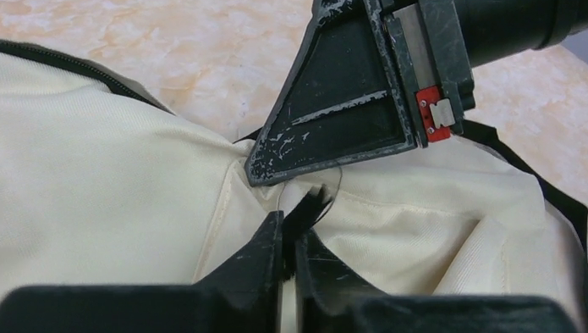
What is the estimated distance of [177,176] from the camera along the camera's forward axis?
0.188 m

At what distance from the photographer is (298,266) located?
0.296 ft

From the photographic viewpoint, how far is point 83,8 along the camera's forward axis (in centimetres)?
38.7

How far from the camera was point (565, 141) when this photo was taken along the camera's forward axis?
420 millimetres

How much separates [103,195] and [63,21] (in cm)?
28.8

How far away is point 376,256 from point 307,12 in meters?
0.364

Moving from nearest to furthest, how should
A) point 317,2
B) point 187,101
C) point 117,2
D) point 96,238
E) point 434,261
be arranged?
point 317,2 → point 96,238 → point 434,261 → point 187,101 → point 117,2

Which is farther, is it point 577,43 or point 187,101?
point 577,43

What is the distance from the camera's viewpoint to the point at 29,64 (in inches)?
7.28

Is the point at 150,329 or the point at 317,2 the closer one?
the point at 150,329

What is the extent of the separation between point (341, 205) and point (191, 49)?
0.265m

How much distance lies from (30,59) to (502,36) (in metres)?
0.220

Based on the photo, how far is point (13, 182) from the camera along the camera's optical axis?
16.8 centimetres

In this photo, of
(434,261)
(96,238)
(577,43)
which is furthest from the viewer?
(577,43)

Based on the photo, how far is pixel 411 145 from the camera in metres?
0.148

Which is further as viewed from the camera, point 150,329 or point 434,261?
point 434,261

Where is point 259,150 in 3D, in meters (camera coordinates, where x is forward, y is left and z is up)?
(0.179, 0.017, 0.008)

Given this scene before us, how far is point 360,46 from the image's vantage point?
0.150 m

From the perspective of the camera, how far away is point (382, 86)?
0.493 feet

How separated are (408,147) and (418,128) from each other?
0.036 ft

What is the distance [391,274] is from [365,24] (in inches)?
5.03

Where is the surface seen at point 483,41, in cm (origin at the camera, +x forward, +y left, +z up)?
(13.6, -7.0, 4.6)

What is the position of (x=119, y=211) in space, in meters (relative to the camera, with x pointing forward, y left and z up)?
(0.178, 0.086, -0.022)
